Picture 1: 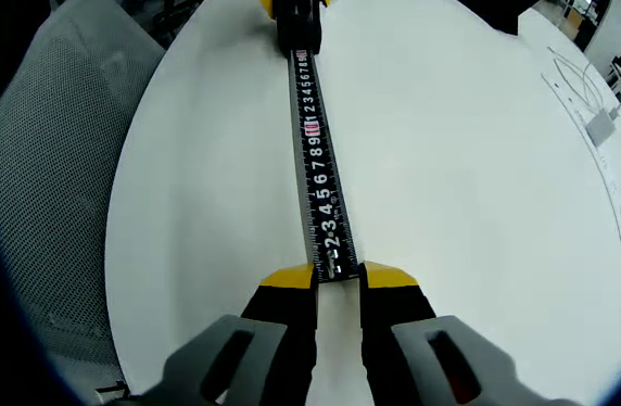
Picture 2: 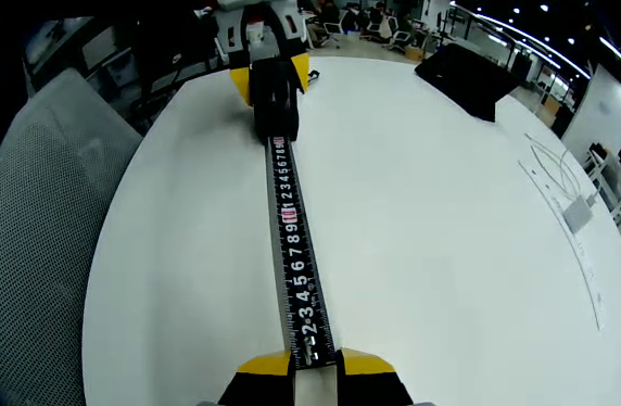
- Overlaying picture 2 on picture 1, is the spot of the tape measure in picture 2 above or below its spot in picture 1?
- Below
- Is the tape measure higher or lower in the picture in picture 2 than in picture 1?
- Lower
